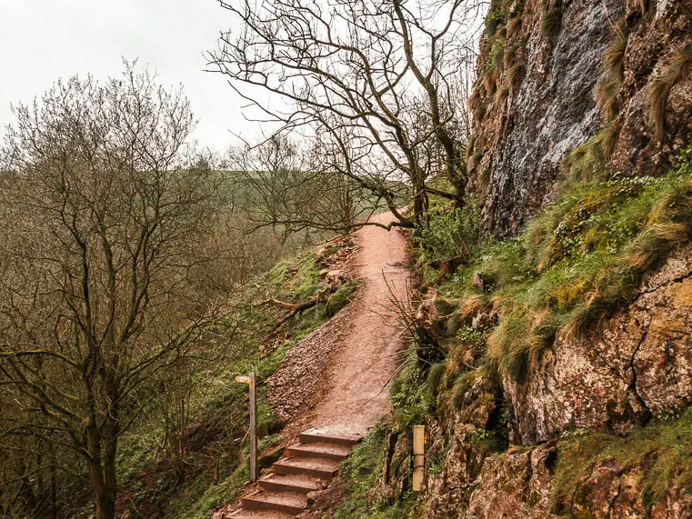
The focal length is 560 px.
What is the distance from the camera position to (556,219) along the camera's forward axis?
6.29m

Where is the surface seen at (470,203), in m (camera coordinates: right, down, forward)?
(2.35, -1.06, 10.93)

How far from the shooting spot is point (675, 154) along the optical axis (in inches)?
204

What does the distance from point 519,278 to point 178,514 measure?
27.6 feet

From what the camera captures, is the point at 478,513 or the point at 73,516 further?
the point at 73,516

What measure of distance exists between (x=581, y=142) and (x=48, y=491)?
1402 cm

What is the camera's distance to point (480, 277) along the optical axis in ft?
23.3

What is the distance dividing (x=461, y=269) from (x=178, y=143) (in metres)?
6.06

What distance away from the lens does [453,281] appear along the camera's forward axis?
30.0 ft

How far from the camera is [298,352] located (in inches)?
591

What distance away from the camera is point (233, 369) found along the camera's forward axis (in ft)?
50.3

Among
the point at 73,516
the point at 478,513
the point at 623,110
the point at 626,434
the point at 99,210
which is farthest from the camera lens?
the point at 73,516

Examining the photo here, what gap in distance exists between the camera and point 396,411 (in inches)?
310

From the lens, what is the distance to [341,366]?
13323 millimetres

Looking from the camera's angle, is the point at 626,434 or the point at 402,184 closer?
the point at 626,434

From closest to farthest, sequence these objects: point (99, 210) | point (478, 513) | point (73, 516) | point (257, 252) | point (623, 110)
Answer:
point (478, 513), point (623, 110), point (99, 210), point (73, 516), point (257, 252)

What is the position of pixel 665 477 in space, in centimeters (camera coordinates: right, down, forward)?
(180, 123, 322)

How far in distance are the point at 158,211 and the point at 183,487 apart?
19.5 feet

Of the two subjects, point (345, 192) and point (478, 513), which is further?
point (345, 192)

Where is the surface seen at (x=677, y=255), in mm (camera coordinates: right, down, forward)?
(2228, -18, 3934)

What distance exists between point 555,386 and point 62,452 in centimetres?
1230

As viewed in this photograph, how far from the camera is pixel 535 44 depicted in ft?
28.8

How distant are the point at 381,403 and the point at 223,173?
8.47 metres
